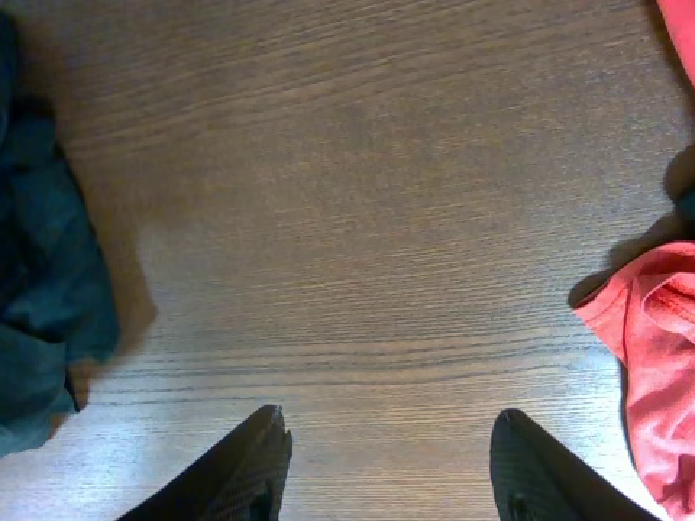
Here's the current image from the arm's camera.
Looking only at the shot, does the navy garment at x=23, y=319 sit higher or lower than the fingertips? higher
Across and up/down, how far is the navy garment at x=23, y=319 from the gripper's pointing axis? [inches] left by 9.3 in, down by 3.5 in
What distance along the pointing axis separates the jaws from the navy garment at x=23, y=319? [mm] 182 mm
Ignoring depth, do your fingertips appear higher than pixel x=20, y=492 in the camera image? yes
